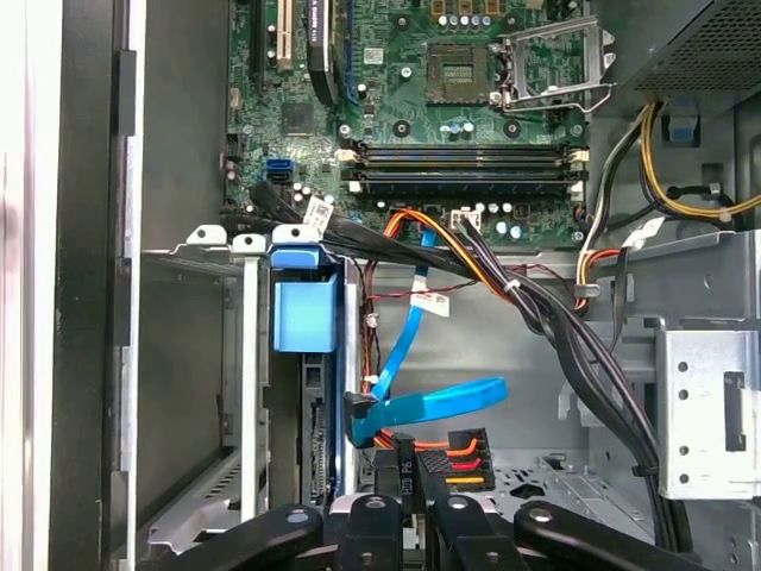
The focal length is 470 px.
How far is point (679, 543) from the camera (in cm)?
18.4
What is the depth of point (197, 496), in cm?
22.4
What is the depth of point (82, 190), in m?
0.163
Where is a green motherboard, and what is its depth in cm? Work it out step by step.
Position in the image: (416, 70)
Endpoints: (227, 124), (585, 124)
Span in the image = 585 - 227 = 358 px
Real span ~ 24.3 cm
Depth = focal length * real span / span in the image = 470 * 24.3 / 358 = 31.9 cm
